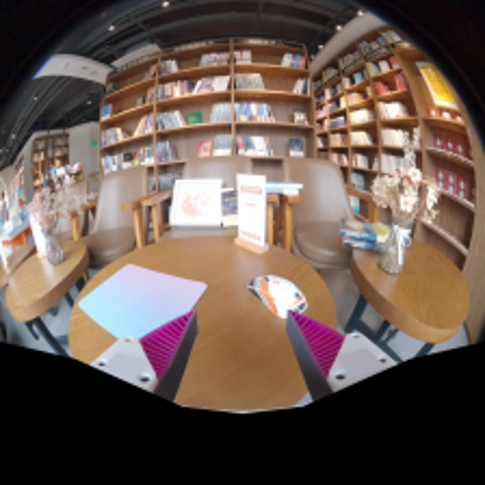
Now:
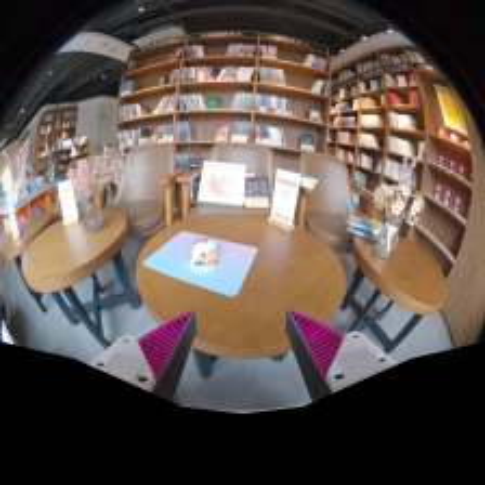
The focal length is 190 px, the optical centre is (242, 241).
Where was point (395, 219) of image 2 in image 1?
[405, 218]
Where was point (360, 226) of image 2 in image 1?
[360, 234]
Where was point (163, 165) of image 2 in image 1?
[136, 189]
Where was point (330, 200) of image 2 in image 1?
[323, 207]
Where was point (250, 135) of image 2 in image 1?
[232, 147]
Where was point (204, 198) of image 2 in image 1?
[177, 220]
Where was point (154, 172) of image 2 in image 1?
[128, 197]
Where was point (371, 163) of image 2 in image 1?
[367, 162]
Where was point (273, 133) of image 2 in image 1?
[257, 142]
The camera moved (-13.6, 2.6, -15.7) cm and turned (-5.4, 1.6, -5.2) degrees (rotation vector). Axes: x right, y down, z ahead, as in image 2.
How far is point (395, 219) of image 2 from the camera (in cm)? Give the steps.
In image 1: (405, 218)
Lens distortion: too large to triangulate
Estimated depth ≈ 49.1 cm
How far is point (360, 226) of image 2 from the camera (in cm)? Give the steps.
In image 1: (360, 234)
Lens distortion: too large to triangulate
Estimated depth ≈ 71.0 cm
